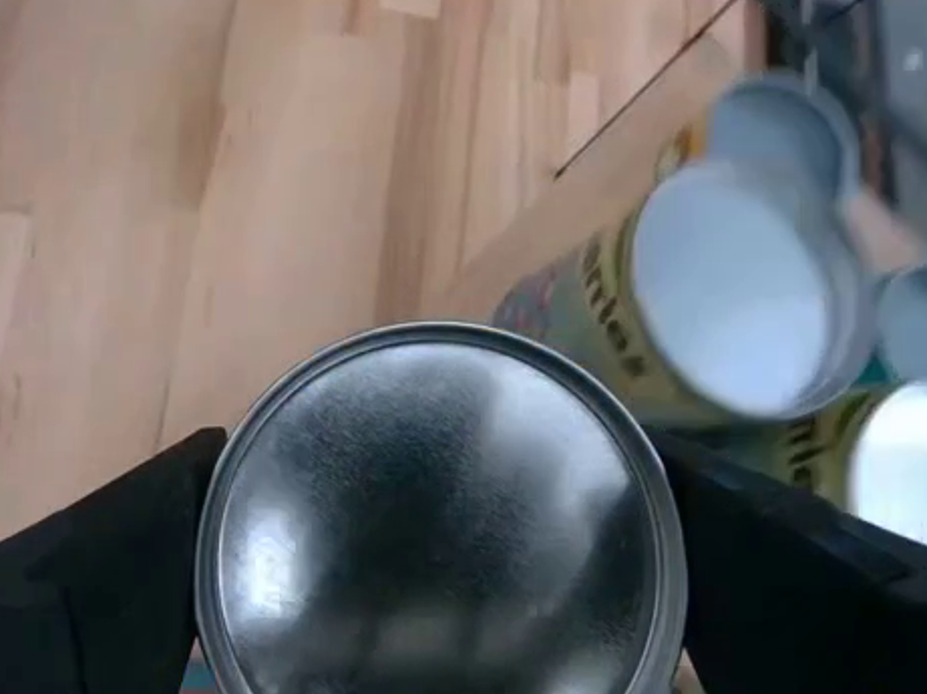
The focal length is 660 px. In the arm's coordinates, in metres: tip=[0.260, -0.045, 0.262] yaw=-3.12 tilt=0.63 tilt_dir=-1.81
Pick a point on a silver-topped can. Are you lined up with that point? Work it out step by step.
Silver-topped can: at (441, 515)
Going straight down, the gripper lands at: (437, 453)
Gap right in the picture ≈ 0.000 m
Gap up in the picture ≈ -0.010 m
Picture right, in the arm's axes = (cos(yaw), sin(yaw)) = (cos(-3.12), sin(-3.12)) = (-1.000, -0.022)
Picture up, in the arm's axes = (-sin(yaw), cos(yaw)) = (0.022, -1.000)
Move = gap right × picture right + gap up × picture up = 0.000 × (-1.000, -0.022) + (-0.010) × (0.022, -1.000) = (0.000, 0.010) m
New position = tip + move = (0.260, -0.045) + (0.000, 0.010) = (0.260, -0.035) m
Distance to move = √(0.000² + 0.010²) = 0.010 m
Lined up (within 0.02 m)? 0.010 < 0.02, so yes
